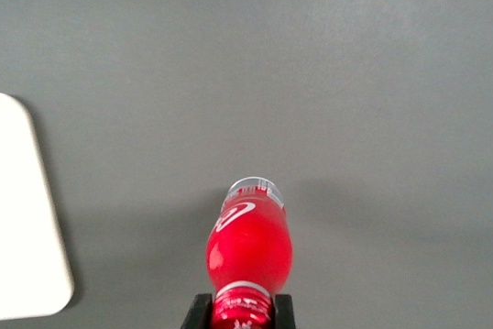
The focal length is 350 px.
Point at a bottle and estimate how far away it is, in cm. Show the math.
Position in the image: (249, 252)
Opposite edges: (208, 272), (289, 272)
Size in pixels = 289 − 208 = 81 px
True size ≈ 4.6 cm
Depth = focal length × true size / size in pixels = 350 × 4.6 / 81 = 19.9 cm
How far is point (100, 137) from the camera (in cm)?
39.3
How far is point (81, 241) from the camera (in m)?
0.422
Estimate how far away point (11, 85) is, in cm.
37.8
